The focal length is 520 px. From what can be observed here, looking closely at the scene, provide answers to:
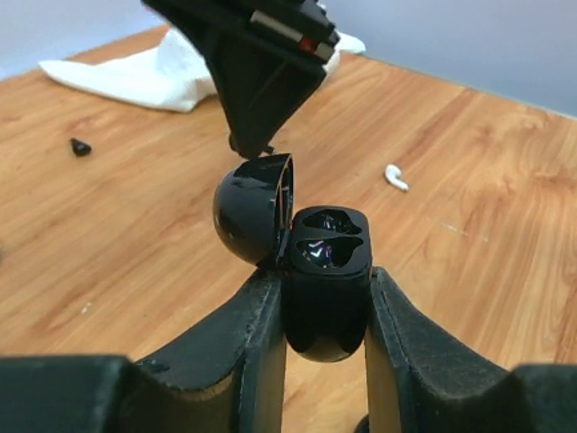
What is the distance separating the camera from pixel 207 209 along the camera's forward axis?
44.6 centimetres

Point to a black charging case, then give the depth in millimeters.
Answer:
[325,300], 114 millimeters

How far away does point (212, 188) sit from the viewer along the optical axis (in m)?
0.469

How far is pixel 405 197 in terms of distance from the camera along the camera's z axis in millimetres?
467

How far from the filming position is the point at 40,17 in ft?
2.185

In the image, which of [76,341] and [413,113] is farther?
[413,113]

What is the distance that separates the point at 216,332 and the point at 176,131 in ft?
1.564

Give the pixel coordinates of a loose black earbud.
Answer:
[80,147]

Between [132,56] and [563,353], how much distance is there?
59.3cm

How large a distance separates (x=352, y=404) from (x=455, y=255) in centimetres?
16.2

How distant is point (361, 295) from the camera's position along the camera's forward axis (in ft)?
0.379

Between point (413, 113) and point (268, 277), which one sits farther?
point (413, 113)

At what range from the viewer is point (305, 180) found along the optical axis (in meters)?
0.484

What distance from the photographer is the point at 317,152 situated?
523 millimetres

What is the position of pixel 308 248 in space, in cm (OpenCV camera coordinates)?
(0.5, 0.7, 12.2)

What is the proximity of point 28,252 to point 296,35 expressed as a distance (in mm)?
265

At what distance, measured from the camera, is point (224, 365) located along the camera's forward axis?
0.249ft

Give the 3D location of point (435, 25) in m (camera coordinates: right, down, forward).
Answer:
(0.215, -0.279, 0.742)

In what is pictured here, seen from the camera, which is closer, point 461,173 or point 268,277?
point 268,277
